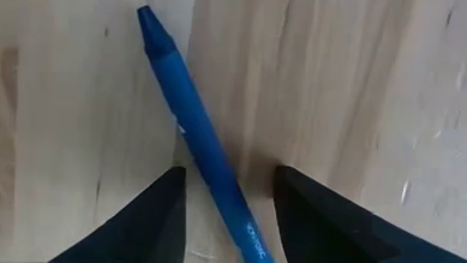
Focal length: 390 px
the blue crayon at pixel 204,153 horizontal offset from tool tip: 0.009 metres to the left
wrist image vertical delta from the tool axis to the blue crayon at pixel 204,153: 0.011 metres up
